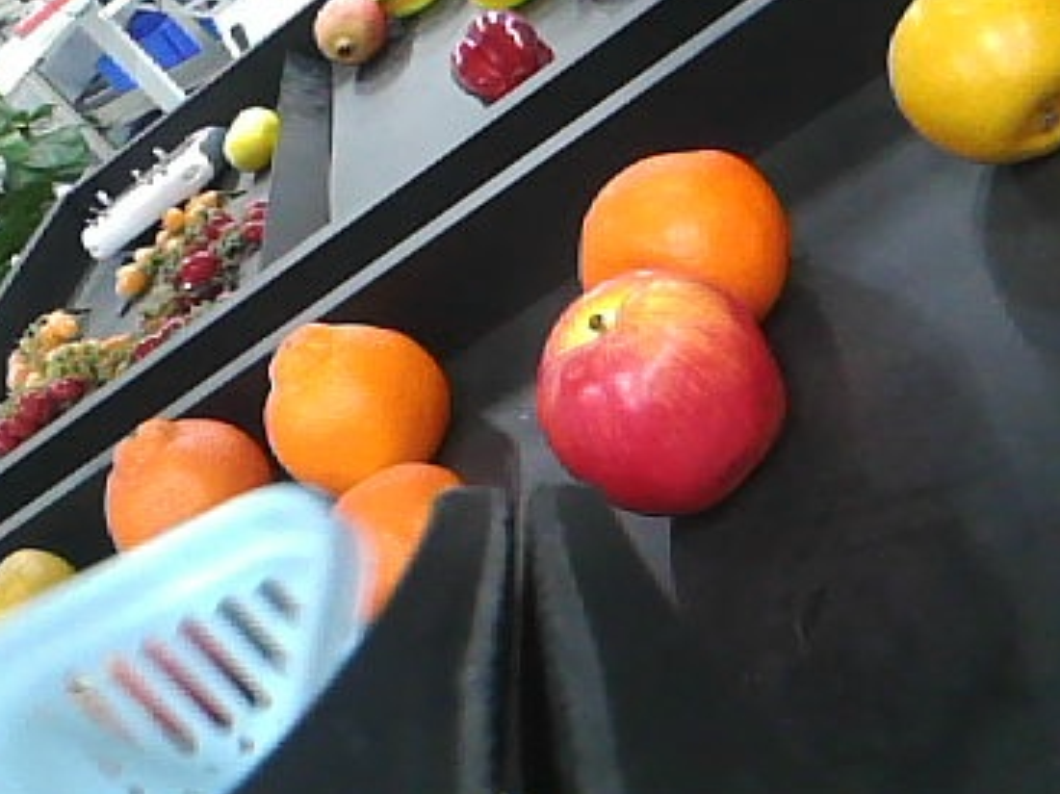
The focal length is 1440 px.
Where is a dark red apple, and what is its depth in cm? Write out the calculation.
Position in the image: (659, 368)
Edges: (557, 320), (759, 460)
Size in pixels = sqrt((759 - 557)^2 + (460 - 320)^2) = 246 px
Physical size ≈ 9.5 cm
Distance = focal length * physical size / size in pixels = 1440 * 9.5 / 246 = 55.6 cm
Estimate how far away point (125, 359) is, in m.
1.207
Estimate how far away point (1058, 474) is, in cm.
46.2
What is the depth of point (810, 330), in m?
0.616
